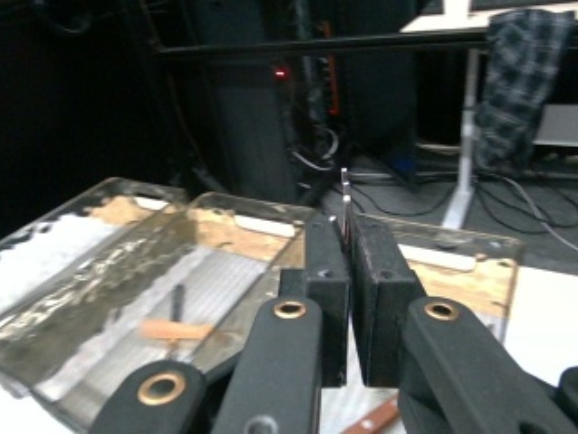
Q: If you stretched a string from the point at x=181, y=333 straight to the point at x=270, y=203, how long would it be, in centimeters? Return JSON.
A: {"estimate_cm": 16.1}
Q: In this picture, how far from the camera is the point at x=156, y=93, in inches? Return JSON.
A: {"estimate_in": 53.3}
